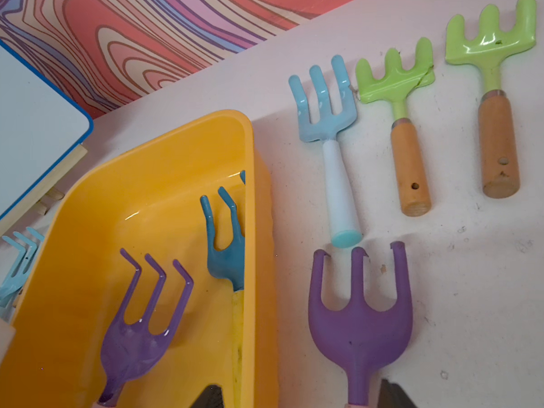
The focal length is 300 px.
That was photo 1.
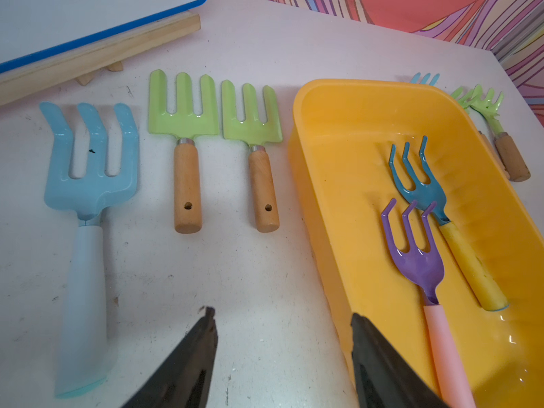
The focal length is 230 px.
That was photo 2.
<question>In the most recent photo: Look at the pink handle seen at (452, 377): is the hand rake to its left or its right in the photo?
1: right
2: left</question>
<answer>2</answer>
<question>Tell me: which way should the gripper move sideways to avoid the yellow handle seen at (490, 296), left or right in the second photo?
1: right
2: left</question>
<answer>2</answer>
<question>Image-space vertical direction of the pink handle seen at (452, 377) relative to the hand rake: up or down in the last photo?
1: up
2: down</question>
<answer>2</answer>
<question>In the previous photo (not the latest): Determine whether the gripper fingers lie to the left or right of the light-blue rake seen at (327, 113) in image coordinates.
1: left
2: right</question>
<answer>1</answer>
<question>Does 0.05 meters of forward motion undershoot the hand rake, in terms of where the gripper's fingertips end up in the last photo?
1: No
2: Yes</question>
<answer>2</answer>
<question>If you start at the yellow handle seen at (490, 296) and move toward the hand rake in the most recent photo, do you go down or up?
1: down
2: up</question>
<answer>2</answer>
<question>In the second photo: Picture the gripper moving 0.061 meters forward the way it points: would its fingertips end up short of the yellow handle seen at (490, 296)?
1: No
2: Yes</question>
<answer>2</answer>
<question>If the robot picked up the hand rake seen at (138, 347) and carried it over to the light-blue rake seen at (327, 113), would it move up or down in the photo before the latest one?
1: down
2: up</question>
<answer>2</answer>
